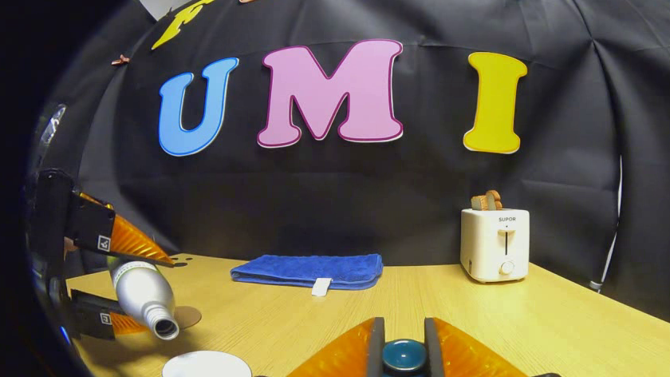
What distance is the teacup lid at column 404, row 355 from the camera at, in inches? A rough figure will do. 3
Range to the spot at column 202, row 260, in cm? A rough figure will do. 78
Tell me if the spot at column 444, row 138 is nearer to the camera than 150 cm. yes
